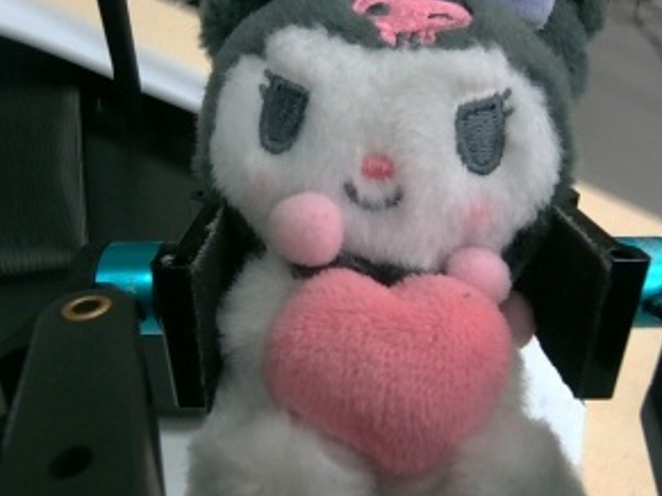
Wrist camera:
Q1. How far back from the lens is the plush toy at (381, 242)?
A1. 85 mm

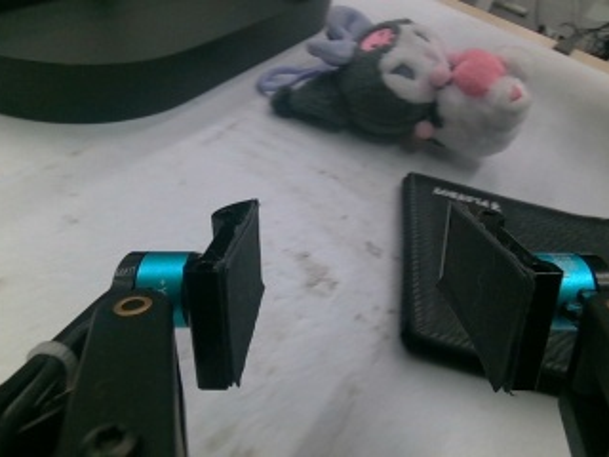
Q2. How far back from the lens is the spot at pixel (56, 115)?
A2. 191 mm

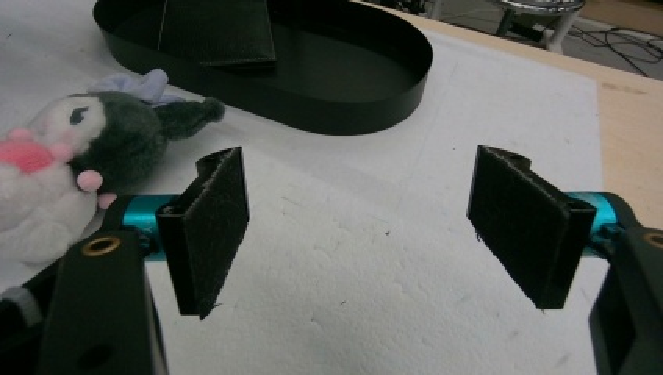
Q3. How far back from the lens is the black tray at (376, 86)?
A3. 286 mm

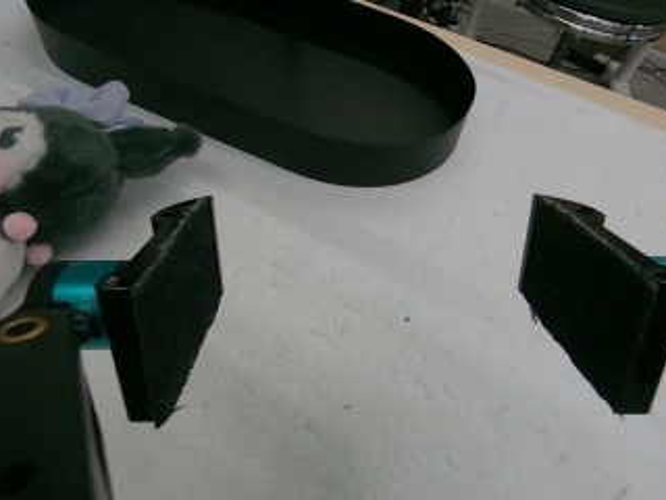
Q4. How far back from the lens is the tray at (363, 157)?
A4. 233 mm

